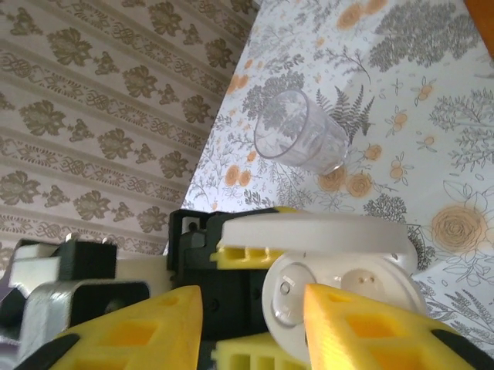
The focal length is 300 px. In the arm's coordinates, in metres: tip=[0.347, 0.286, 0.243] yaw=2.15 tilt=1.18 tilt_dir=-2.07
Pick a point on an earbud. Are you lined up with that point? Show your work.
Earbud: pixel (287, 306)
Spot straight below the gripper: (481, 326)
Error right in the picture ≈ -0.007 m
Error up in the picture ≈ 0.001 m
Picture right, in the arm's axes = (cos(yaw), sin(yaw)) = (cos(2.15), sin(2.15)) = (-0.547, 0.837)
Picture up, in the arm's axes = (-sin(yaw), cos(yaw)) = (-0.837, -0.547)
Move = error right · picture right + error up · picture up = -0.007 · (-0.547, 0.837) + 0.001 · (-0.837, -0.547) = (0.003, -0.006) m
Goal = tip + move = (0.347, 0.286) + (0.003, -0.006) = (0.350, 0.280) m
Distance to move = √(0.003² + (-0.006)²) = 0.007 m
Lined up (within 0.02 m)? 0.007 < 0.02, so yes
